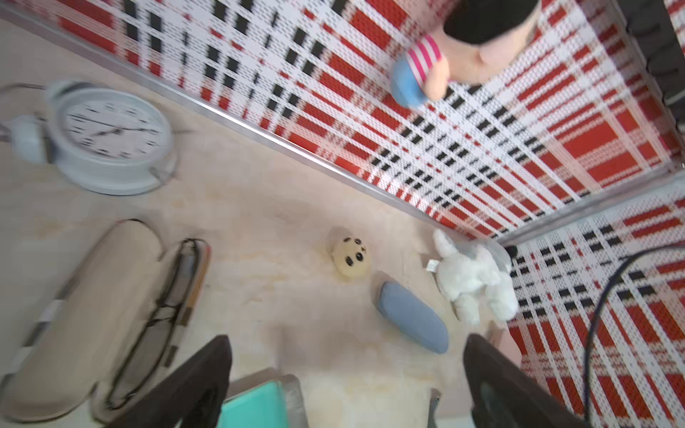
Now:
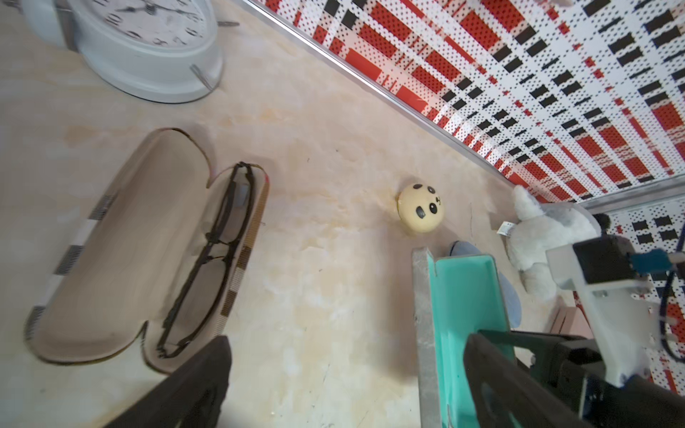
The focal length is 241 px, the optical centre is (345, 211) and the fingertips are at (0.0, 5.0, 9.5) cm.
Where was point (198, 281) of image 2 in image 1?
[145, 341]
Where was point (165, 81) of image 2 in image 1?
[126, 180]
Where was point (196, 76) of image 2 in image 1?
[153, 174]
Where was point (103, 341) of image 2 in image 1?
[59, 402]
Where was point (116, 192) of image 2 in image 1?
[80, 275]
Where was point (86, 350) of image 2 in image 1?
[44, 410]
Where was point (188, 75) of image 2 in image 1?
[146, 175]
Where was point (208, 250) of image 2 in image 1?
[155, 314]
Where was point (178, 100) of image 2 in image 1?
[137, 192]
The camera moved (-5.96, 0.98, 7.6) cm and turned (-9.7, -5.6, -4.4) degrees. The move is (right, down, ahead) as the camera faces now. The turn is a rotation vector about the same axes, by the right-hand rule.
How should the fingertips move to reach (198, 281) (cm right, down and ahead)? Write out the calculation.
Same point in image 1: (145, 341)
Lens distortion: small, but non-square pixels can throw off triangulation
Depth ≈ 19.8 cm
Right of the camera ≈ -12.1 cm
Down from the camera ≈ 5.4 cm
From the fingertips = (right, down, depth) − fingertips = (-12.1, 5.4, 19.8) − (0.0, 5.0, 9.5) = (-12.1, 0.4, 10.3) cm
Between the fingers? no
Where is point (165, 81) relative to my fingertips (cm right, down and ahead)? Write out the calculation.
Same point in image 1: (126, 180)
Lens distortion: small, but non-square pixels can throw off triangulation
Depth ≈ 21.7 cm
Right of the camera ≈ -16.3 cm
Down from the camera ≈ -11.0 cm
From the fingertips = (right, down, depth) − fingertips = (-16.3, -11.0, 21.7) − (0.0, 5.0, 9.5) = (-16.3, -16.0, 12.2) cm
Between the fingers? no
